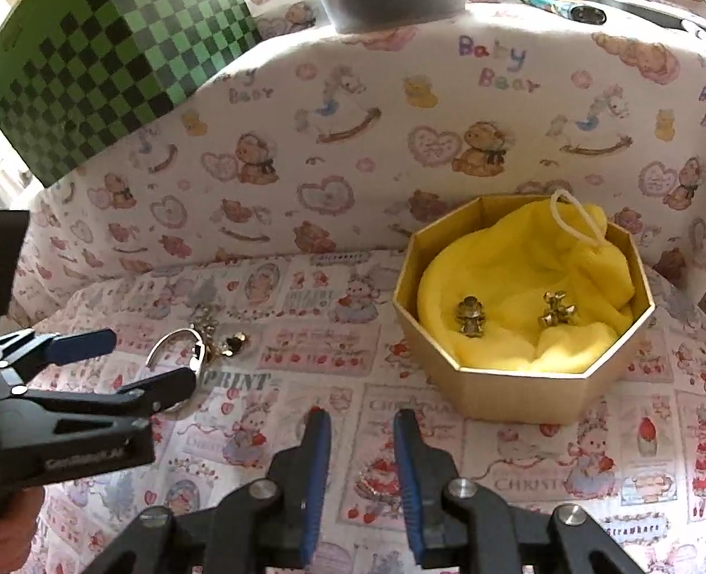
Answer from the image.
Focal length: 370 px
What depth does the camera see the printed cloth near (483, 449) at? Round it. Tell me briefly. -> About 15 cm.
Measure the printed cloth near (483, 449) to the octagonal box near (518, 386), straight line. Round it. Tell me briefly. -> I'd say 4 cm.
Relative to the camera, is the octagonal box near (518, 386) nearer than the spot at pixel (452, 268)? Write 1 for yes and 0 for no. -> 1
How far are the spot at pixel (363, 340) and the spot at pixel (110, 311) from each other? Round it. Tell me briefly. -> About 27 cm, straight-line.
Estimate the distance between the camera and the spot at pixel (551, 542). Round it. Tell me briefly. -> Looks like 5 cm.
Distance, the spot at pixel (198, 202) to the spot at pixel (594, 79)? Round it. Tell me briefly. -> Approximately 26 cm.
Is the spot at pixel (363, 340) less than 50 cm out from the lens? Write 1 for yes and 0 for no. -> 1
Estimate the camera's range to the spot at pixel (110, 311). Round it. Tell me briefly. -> The spot at pixel (110, 311) sits about 31 cm away.
